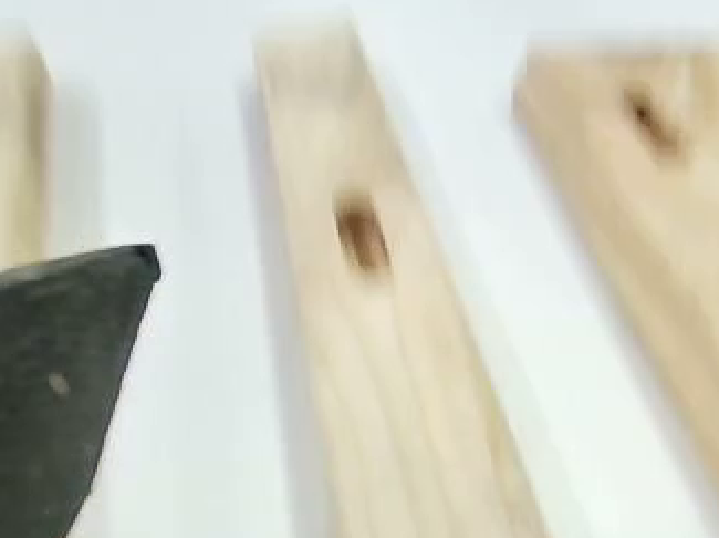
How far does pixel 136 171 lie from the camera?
0.783 ft

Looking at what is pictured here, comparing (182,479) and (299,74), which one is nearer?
(182,479)

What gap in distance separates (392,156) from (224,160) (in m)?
0.06

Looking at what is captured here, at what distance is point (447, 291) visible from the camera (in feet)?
0.62

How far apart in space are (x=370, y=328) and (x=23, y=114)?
13.7cm

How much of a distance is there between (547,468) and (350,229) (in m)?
0.09

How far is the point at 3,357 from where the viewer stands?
69mm

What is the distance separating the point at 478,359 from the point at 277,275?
72 millimetres

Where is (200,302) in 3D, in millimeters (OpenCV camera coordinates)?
(-47, 9, 203)

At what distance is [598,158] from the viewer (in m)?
0.22

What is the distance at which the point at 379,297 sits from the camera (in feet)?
0.61

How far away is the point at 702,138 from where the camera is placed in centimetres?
23.2

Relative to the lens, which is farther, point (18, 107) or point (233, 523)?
point (18, 107)

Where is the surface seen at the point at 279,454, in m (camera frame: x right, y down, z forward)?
(-0.019, 0.046, 0.173)

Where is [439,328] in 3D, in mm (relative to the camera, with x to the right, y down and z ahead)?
(22, 16, 180)

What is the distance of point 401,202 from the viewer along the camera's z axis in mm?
213

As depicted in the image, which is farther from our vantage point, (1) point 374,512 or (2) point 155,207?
(2) point 155,207

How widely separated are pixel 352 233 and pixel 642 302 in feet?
0.30

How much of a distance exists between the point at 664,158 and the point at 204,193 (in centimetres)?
16.0

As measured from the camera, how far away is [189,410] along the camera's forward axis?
0.589ft

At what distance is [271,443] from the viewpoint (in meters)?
0.17
